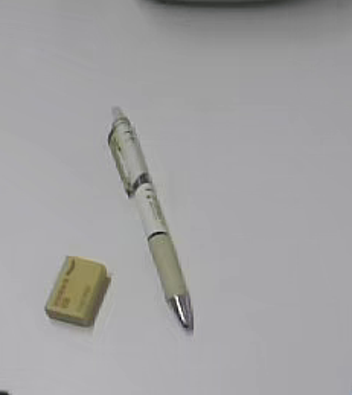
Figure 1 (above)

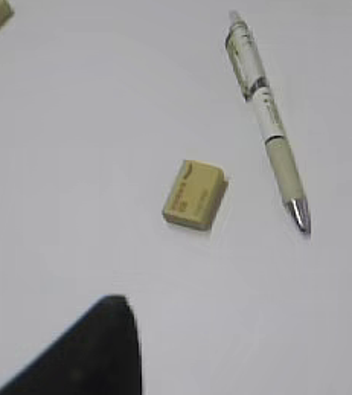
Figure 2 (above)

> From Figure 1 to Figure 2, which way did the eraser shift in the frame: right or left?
Right
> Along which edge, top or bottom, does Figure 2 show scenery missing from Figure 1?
Bottom
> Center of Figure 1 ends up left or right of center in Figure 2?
Right
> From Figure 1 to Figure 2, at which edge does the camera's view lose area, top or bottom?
Top
